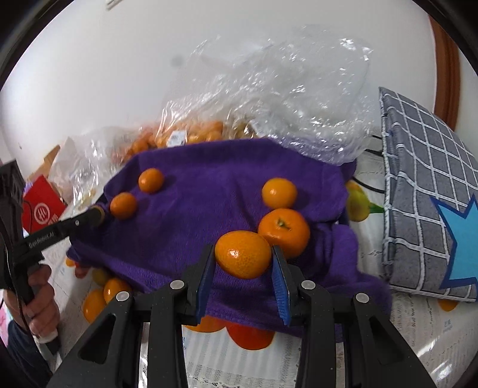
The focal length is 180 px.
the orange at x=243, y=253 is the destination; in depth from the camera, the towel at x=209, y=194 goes closer
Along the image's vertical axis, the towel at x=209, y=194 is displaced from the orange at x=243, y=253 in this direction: up.
